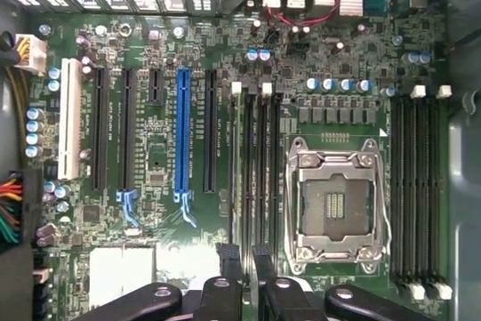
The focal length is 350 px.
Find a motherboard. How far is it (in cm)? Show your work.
Pixel: (184, 136)
Opposite edges: (33, 166), (446, 159)
Apparent size = sqrt((446 - 33)^2 + (166 - 159)^2) = 413 px
Real size: about 31.9 cm
Distance = focal length * real size / apparent size = 350 * 31.9 / 413 = 27.0 cm
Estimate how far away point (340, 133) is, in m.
0.27
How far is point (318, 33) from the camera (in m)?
0.27
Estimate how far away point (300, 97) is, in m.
0.27
